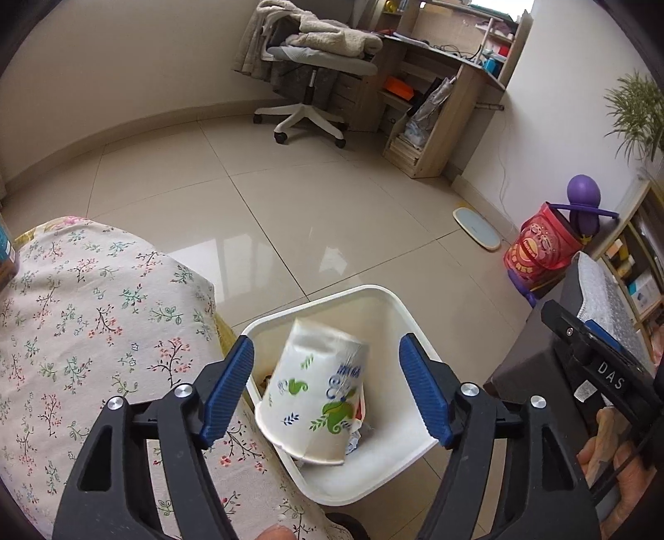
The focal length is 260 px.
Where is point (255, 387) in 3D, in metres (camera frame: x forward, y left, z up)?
(0.228, 0.071, -0.110)

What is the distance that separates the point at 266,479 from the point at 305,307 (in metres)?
0.20

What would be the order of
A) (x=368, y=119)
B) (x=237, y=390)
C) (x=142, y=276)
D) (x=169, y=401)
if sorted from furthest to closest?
1. (x=368, y=119)
2. (x=142, y=276)
3. (x=237, y=390)
4. (x=169, y=401)

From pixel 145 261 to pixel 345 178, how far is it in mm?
911

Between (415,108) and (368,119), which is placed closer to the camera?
(415,108)

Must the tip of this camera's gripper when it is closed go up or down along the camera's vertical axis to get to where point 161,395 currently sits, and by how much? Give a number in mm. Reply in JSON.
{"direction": "down", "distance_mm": 85}

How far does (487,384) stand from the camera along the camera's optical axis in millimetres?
550

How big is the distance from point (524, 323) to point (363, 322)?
83.8 centimetres

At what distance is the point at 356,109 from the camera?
137.5 centimetres

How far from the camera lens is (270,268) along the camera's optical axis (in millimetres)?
657

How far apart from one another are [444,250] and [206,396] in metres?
0.97

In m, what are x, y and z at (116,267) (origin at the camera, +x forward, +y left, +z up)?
(0.261, 0.286, 0.011)

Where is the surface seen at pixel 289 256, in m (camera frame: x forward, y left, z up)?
(0.697, 0.103, 0.050)

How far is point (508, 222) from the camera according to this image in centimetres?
108.4

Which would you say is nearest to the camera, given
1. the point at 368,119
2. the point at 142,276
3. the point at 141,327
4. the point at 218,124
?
the point at 141,327

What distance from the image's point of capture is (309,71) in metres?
1.07

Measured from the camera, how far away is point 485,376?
593mm

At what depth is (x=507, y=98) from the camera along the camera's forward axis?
0.81m

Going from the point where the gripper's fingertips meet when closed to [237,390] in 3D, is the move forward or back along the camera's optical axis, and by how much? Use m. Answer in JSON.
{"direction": "back", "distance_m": 0.042}

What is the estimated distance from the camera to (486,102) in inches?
36.35

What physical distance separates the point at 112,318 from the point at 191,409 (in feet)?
0.87

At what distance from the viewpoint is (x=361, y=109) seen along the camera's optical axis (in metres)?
1.39

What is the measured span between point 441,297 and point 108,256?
2.737 feet

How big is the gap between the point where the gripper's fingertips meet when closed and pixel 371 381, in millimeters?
337

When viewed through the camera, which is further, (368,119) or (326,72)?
(368,119)

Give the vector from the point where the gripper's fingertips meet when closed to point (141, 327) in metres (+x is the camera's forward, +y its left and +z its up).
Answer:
(0.098, 0.209, -0.024)

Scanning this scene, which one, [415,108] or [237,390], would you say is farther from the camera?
[415,108]
